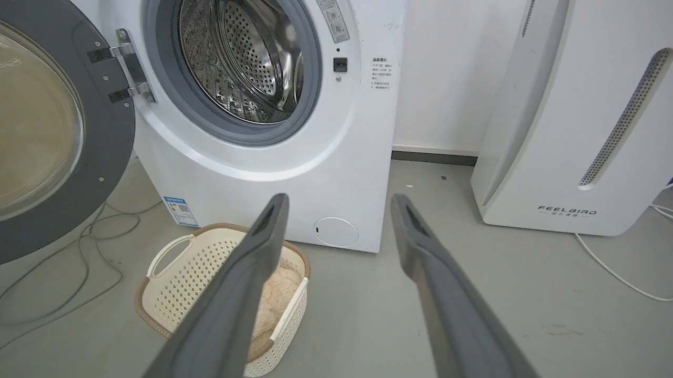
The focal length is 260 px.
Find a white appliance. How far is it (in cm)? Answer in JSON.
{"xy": [258, 98], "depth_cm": 82.8}
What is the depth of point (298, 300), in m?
0.445
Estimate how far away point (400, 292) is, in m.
0.617
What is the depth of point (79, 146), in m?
0.436
